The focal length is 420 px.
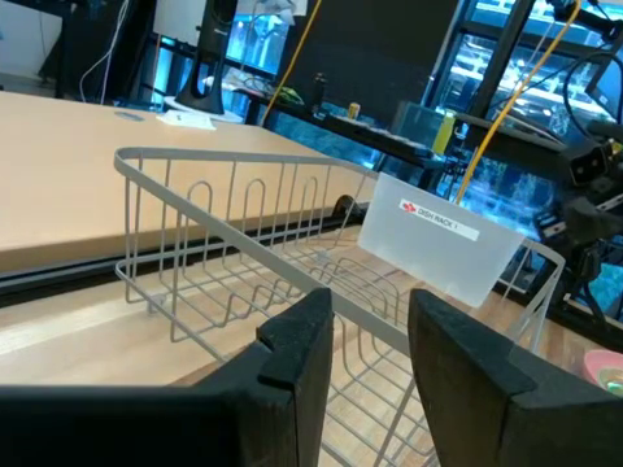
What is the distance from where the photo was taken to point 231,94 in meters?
2.754

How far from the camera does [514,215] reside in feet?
9.711

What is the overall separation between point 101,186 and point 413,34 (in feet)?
10.313

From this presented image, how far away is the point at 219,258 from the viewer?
518 millimetres

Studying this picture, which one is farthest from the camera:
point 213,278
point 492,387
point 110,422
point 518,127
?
point 518,127

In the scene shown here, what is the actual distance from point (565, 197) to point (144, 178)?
1.756ft

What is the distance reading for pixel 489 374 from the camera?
63 millimetres

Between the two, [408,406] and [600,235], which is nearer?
[408,406]

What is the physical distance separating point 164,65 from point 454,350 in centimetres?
417.9

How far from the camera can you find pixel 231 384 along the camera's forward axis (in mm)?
61

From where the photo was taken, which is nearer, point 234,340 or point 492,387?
point 492,387

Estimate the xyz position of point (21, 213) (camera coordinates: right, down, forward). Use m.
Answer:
(-0.333, -0.023, 0.490)

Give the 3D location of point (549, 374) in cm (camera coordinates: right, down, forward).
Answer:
(3.6, 2.1, 6.2)

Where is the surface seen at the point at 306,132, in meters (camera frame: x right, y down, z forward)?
(-0.026, -0.641, 2.691)

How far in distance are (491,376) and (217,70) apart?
229.9 cm

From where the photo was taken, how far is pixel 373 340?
1.461 feet

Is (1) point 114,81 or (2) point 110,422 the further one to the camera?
(1) point 114,81

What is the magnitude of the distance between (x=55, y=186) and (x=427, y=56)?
3.145 metres

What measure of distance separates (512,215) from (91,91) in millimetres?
3447

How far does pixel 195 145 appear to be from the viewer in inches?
41.96

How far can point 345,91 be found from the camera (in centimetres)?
343.2

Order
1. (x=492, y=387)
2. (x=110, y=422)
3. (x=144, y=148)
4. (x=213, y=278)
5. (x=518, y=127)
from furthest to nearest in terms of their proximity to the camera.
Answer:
1. (x=518, y=127)
2. (x=213, y=278)
3. (x=144, y=148)
4. (x=492, y=387)
5. (x=110, y=422)

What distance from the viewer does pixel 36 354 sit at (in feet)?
0.990
